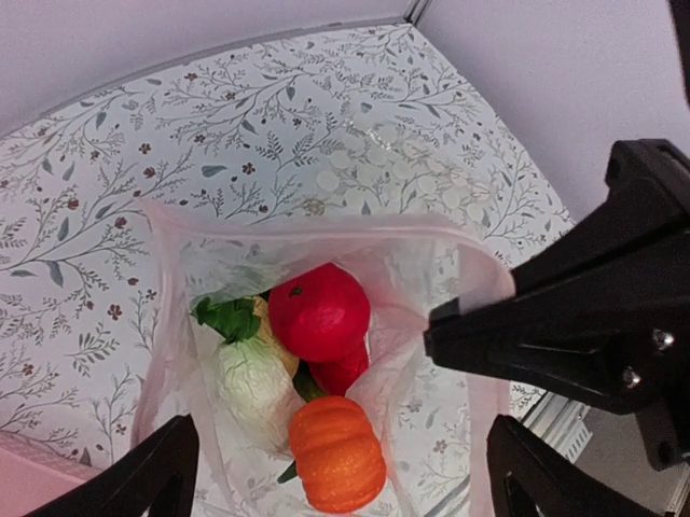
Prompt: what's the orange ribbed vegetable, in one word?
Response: pumpkin

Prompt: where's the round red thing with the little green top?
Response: it's inside the open see-through plastic bag.

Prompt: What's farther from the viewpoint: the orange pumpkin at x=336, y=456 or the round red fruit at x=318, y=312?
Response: the round red fruit

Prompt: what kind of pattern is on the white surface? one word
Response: floral

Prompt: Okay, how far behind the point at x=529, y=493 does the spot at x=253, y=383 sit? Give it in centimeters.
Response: 16.0 cm

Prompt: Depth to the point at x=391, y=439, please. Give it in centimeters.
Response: 37.1 cm

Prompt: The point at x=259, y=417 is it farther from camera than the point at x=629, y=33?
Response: no

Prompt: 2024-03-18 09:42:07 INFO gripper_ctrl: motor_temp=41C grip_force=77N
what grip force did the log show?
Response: the log showed a grip force of 77 N.

